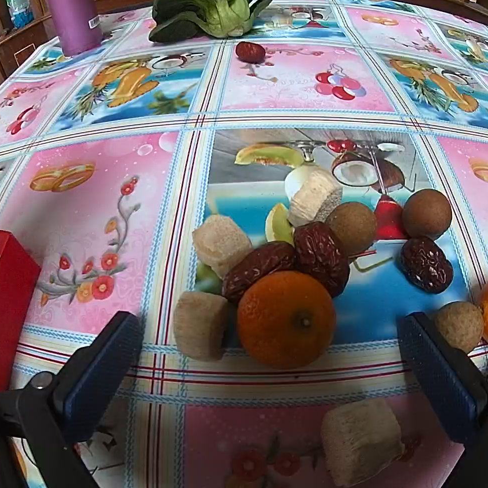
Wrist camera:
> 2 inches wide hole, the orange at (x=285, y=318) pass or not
yes
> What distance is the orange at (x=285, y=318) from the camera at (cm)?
Estimated at 8.6 centimeters.
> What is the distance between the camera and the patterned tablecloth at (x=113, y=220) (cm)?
13.9 centimeters or so.
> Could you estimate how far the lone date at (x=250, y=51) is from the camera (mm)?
Somewhere near 233 millimeters.
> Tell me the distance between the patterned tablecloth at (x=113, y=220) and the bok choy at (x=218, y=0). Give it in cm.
They're about 23.5 centimeters apart.
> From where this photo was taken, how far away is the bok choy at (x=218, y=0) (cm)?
About 23.1 centimeters.
